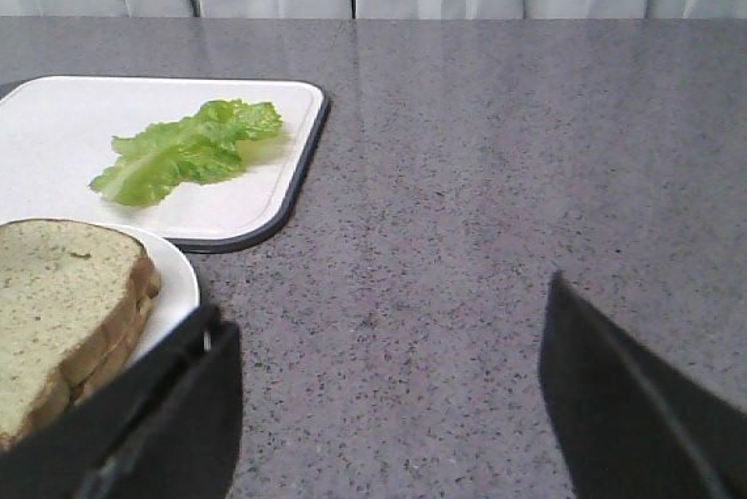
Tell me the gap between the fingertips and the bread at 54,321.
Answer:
10.4 in
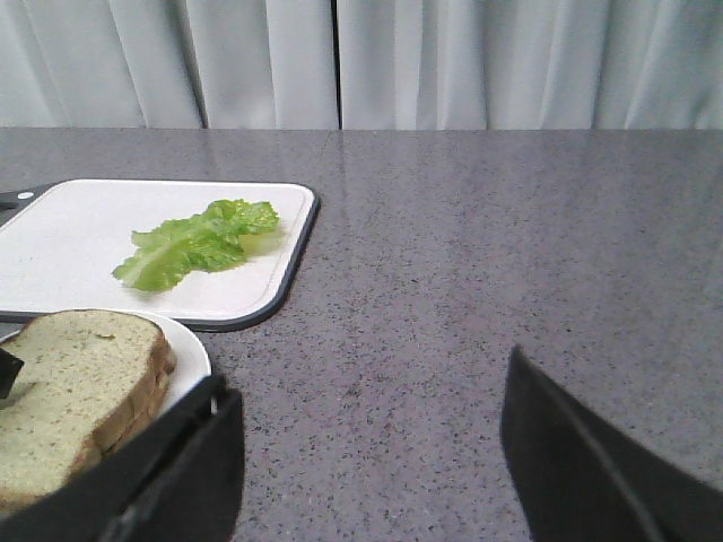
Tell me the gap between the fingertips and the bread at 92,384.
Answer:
10.5 in
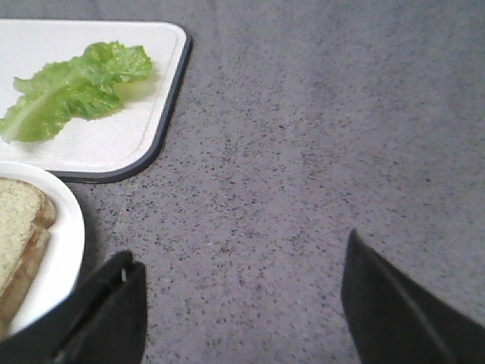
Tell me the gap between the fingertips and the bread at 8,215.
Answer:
8.8 in
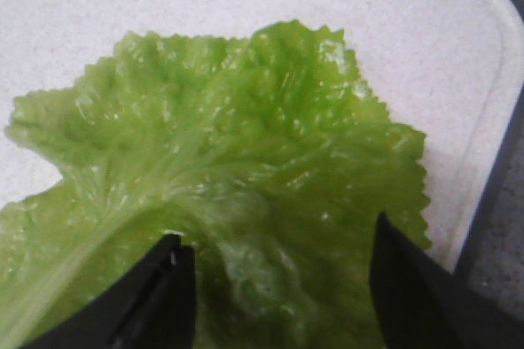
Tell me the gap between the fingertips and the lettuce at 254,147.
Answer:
1.4 in
